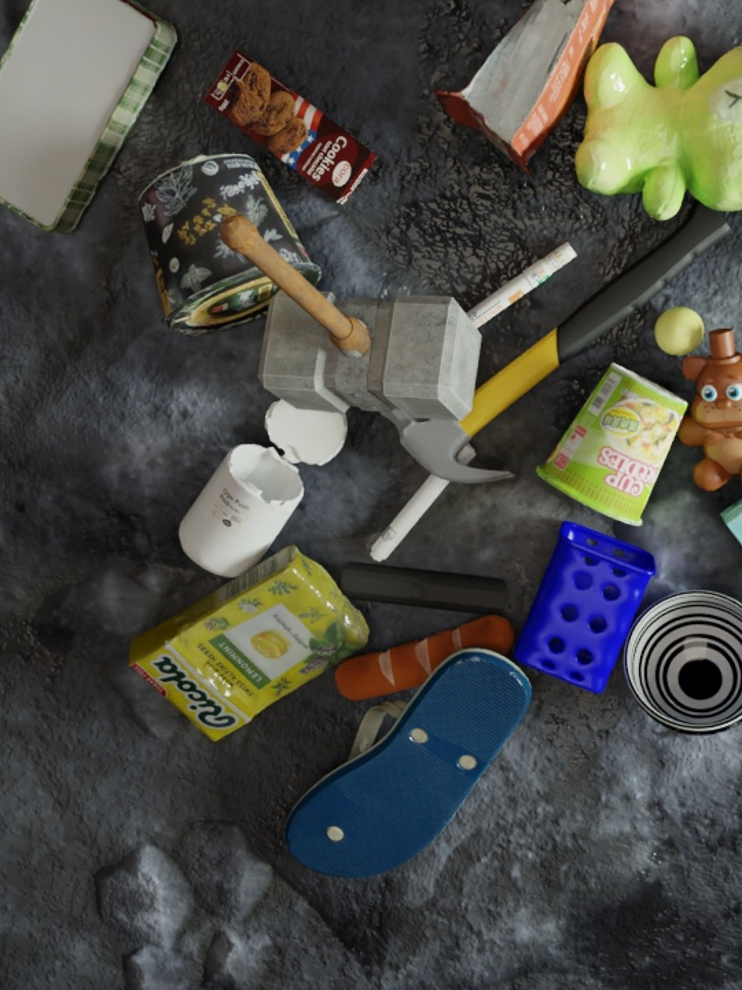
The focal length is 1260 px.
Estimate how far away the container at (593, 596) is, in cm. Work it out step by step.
Opposite edges: (612, 538), (556, 677)
Real span ≈ 12.7 cm
Apparent span = √((612 − 556)² + (677 − 538)²) = 150 px
Distance = focal length × real span ÷ apparent span = 1260 × 12.7 ÷ 150 = 106.7 cm
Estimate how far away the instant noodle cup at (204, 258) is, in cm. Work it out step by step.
Opposite edges: (171, 167), (254, 318)
Real span ≈ 14.2 cm
Apparent span = √((254 − 171)² + (318 − 167)²) = 172 px
Distance = focal length × real span ÷ apparent span = 1260 × 14.2 ÷ 172 = 104.0 cm
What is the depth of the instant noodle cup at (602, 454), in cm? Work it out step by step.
Opposite edges: (650, 381), (583, 505)
Real span ≈ 11.6 cm
Apparent span = √((650 − 583)² + (505 − 381)²) = 141 px
Distance = focal length × real span ÷ apparent span = 1260 × 11.6 ÷ 141 = 103.7 cm
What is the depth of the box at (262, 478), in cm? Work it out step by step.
Opposite edges: (321, 410), (204, 570)
Real span ≈ 17.2 cm
Apparent span = √((321 − 204)² + (570 − 410)²) = 198 px
Distance = focal length × real span ÷ apparent span = 1260 × 17.2 ÷ 198 = 109.5 cm
